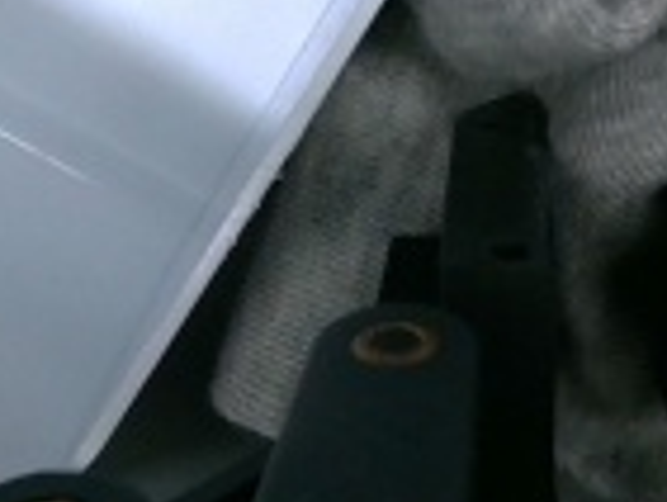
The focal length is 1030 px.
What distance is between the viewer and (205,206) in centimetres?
13.8

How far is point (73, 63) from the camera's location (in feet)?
0.44

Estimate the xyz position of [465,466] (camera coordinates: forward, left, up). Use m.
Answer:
(0.058, -0.007, -0.012)

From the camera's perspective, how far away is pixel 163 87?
13.4 cm

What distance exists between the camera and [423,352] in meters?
0.07

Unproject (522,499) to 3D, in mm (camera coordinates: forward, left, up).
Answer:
(75, -14, -18)

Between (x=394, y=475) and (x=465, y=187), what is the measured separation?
0.03 metres

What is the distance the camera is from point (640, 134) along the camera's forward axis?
8.2 cm

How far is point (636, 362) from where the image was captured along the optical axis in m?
0.09

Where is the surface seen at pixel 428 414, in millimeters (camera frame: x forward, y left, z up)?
(62, -6, -10)

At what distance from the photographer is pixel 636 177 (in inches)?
3.30

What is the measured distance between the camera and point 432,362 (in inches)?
2.61

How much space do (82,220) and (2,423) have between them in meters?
0.04

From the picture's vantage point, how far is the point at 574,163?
86mm
